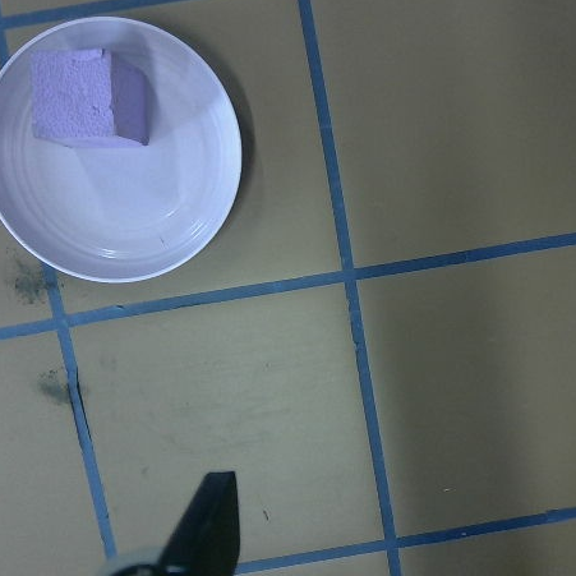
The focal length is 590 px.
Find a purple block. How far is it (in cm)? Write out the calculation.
Location: (87, 91)
Endpoints: (33, 100), (145, 97)
Size in the image = sqrt((145 - 33)**2 + (100 - 97)**2) = 112 px
Actual size ~ 7.7 cm
Depth = focal length * actual size / size in the image = 590 * 7.7 / 112 = 40.6 cm
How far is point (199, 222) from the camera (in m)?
0.468
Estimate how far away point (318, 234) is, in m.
0.482
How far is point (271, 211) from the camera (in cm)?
47.9
